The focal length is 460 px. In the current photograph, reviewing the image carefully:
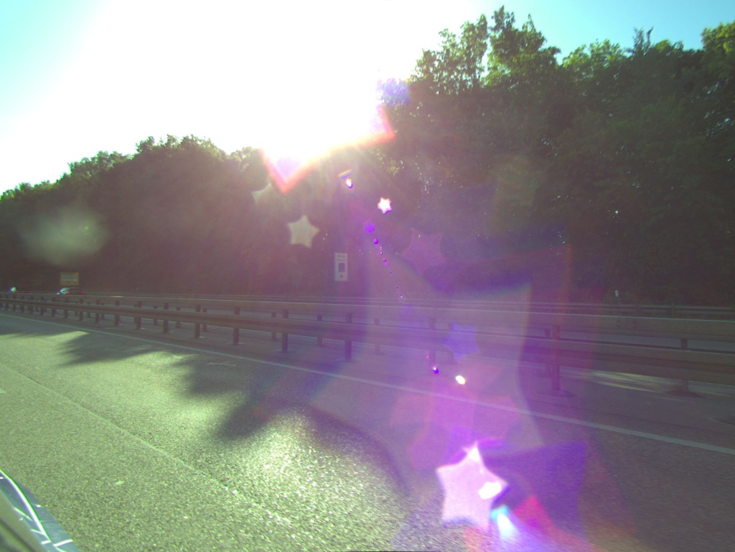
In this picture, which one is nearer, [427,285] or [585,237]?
[585,237]

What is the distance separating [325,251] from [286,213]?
4.34 meters

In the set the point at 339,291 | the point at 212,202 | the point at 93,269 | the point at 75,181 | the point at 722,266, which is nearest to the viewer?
the point at 722,266

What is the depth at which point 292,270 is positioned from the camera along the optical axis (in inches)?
1460

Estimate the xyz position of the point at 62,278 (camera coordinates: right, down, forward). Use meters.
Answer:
(-48.29, 0.42, 75.03)

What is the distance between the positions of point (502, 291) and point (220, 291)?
29164 millimetres

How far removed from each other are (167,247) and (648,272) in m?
49.9

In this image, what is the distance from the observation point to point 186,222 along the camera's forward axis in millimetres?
44071

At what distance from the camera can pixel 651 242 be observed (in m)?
18.9

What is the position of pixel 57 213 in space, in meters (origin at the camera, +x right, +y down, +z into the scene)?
(-46.45, -9.16, 71.18)

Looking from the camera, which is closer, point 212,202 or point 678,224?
point 678,224

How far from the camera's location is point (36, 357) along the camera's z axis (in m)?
9.80

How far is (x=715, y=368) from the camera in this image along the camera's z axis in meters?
4.54

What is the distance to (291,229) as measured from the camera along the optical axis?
36656mm

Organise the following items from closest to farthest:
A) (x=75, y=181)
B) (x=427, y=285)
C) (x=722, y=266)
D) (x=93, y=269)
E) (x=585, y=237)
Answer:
(x=722, y=266)
(x=585, y=237)
(x=427, y=285)
(x=93, y=269)
(x=75, y=181)

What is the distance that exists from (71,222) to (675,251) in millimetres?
71264

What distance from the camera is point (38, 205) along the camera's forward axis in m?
73.1

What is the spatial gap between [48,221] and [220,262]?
42678 mm

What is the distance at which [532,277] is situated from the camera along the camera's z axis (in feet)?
77.3

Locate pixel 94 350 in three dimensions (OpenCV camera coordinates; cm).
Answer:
(-607, 161, 1054)

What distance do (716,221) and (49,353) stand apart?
22.4 m

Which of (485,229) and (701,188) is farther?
(485,229)

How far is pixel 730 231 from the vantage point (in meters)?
17.5
